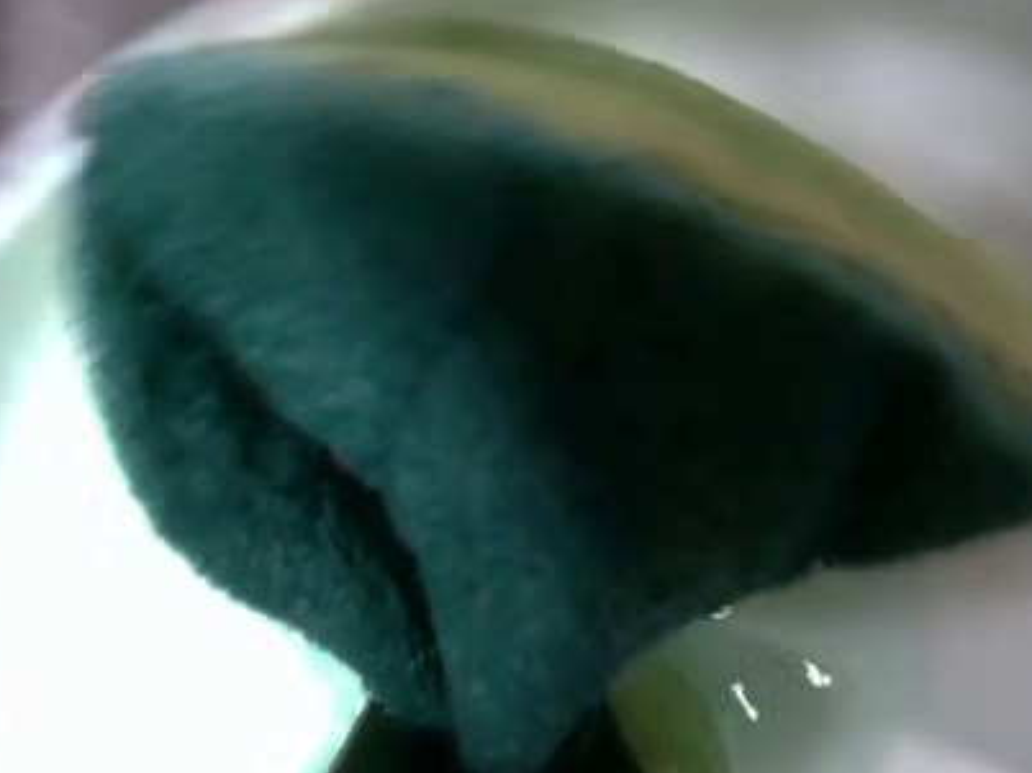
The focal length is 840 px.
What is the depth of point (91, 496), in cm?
9.0
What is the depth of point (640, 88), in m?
0.08
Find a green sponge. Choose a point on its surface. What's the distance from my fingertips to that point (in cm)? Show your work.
Where the fingertips would meet: at (493, 668), depth ≈ 9.5 cm
Green sponge: at (558, 368), depth ≈ 8.8 cm
Forward = object depth - fingertip depth = 8.8 - 9.5 = -0.7 cm
Right of the fingertips ≈ 0.7 cm
Down from the fingertips ≈ -3.4 cm
Total distance = √(forward² + right² + down²) = √((-0.7)² + 0.7² + (-3.4)²) = 3.5 cm
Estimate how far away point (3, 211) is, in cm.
7.8
